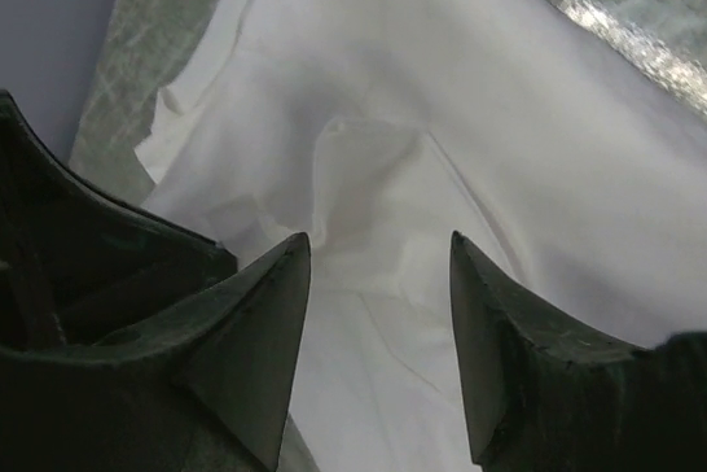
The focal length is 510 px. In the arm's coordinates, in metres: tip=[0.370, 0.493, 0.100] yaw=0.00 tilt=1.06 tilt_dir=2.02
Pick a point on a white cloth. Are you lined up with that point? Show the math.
White cloth: at (381, 95)
Going straight down, the gripper lands at: (498, 231)
Offset right in the picture ≈ -0.058 m
Offset up in the picture ≈ 0.062 m
Picture right, in the arm's axes = (cos(yaw), sin(yaw)) = (cos(0.00), sin(0.00)) = (1.000, 0.000)
Picture up, in the arm's axes = (-sin(yaw), cos(yaw)) = (0.000, 1.000)
Move = offset right × picture right + offset up × picture up = -0.058 × (1.000, 0.000) + 0.062 × (0.000, 1.000) = (-0.058, 0.062) m
Target = tip + move = (0.370, 0.493) + (-0.058, 0.062) = (0.312, 0.555) m
Distance to move = √((-0.058)² + 0.062²) = 0.085 m
Lined up (within 0.02 m)? 0.085 ≥ 0.02, so no
